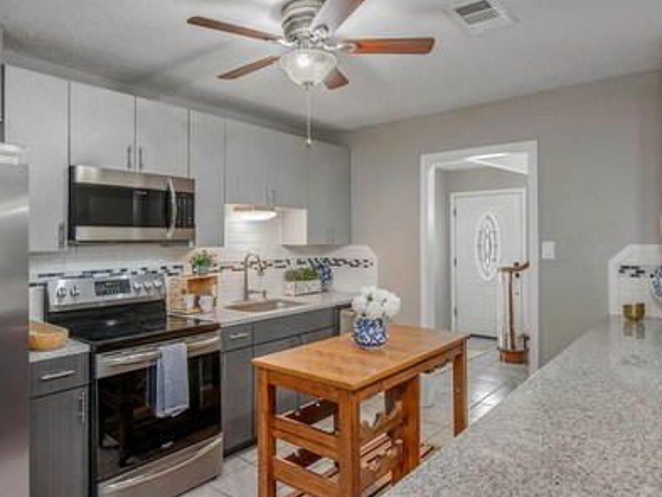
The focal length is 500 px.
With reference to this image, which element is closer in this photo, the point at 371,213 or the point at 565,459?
the point at 565,459

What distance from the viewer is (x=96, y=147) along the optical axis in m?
2.68

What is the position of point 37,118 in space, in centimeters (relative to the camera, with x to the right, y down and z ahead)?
(-149, -66, 241)

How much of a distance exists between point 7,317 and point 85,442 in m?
0.80

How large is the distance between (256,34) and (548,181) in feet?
8.19

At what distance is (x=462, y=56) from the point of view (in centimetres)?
284

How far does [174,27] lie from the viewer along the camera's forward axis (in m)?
2.36

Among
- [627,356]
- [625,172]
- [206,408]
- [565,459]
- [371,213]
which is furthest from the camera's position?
[371,213]

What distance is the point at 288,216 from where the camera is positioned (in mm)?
4304

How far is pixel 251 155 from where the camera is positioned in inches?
144

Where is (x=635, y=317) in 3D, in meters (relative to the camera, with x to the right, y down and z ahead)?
(1.79, 0.40, 3.09)

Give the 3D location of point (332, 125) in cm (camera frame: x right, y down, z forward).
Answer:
(0, -111, 447)

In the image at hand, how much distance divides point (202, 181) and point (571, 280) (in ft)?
8.45

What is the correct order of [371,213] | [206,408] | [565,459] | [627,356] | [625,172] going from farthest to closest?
[371,213], [625,172], [206,408], [627,356], [565,459]

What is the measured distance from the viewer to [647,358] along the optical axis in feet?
7.28

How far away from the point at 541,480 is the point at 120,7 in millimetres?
2338

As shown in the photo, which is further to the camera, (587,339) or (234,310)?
(234,310)

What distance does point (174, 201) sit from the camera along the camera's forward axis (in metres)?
3.00

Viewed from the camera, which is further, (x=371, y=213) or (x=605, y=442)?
(x=371, y=213)

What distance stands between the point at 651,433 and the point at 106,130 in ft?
9.01

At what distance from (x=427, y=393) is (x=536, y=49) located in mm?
2572

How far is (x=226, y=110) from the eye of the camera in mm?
3817

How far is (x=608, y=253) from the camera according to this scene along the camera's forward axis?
337cm
